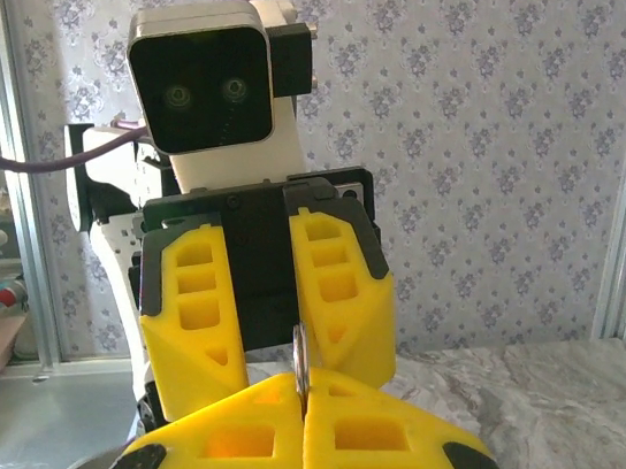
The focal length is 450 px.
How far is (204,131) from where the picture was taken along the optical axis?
155 millimetres

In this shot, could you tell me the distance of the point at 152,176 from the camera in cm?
28.9

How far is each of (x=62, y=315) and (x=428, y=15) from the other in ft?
2.52

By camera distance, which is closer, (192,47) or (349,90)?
(192,47)

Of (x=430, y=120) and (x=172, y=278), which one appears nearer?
(x=172, y=278)

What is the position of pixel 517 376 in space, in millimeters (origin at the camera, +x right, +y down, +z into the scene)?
(323, 225, 723)

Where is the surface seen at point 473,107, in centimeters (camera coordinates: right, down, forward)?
(26.5, -21.0, 74.4)

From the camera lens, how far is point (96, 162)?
0.44 metres

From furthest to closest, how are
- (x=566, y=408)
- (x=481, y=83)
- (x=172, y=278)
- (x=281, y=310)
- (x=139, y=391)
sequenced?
1. (x=481, y=83)
2. (x=566, y=408)
3. (x=139, y=391)
4. (x=281, y=310)
5. (x=172, y=278)

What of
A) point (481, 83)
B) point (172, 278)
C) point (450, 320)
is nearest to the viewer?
point (172, 278)

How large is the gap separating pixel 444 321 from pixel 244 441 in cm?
82.6

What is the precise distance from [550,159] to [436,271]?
0.28m

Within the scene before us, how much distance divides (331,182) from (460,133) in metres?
0.63

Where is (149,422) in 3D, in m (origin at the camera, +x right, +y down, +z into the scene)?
(-0.160, 0.184, 0.435)

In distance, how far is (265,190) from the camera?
0.541 feet

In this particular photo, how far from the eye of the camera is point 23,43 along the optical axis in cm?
62.0

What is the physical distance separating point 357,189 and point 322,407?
121 mm

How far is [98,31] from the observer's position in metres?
0.63

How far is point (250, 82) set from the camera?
0.14 m

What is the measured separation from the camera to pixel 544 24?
28.46 inches

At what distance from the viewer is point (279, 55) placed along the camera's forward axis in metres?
0.14

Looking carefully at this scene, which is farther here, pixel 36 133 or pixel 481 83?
pixel 481 83

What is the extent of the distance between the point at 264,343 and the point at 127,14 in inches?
24.65
